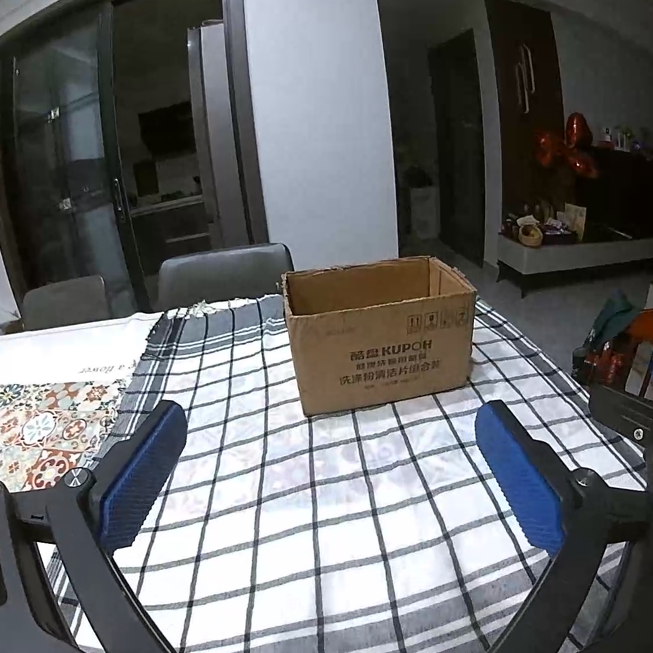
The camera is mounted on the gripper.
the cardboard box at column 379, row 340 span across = 0.227 m.
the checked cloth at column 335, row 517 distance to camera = 0.307 m.
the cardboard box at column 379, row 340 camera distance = 0.411 m.
